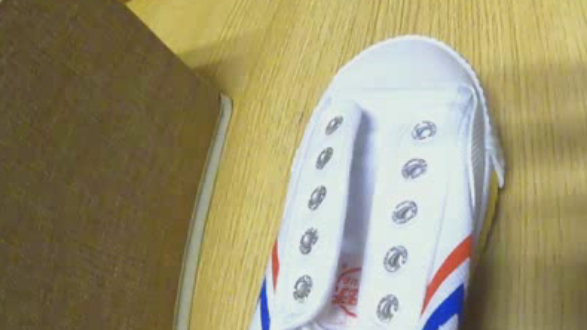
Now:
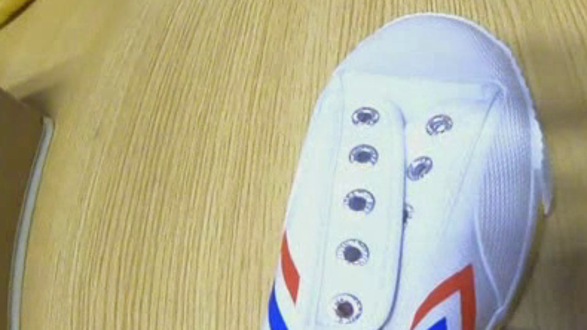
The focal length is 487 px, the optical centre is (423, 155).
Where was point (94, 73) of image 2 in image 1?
[281, 50]
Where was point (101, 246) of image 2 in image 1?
hidden
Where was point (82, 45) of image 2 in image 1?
[255, 20]
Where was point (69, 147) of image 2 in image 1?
[255, 134]
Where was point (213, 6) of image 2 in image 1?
out of view
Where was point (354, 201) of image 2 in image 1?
out of view
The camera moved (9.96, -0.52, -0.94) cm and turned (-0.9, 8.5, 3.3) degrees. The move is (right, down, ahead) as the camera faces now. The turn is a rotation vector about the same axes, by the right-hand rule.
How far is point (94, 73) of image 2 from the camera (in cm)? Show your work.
In image 1: (281, 50)
Lens distortion: too large to triangulate
Depth ≈ 29.7 cm
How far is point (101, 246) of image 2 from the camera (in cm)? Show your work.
In image 1: hidden, so can't triangulate
Depth ≈ 22.2 cm
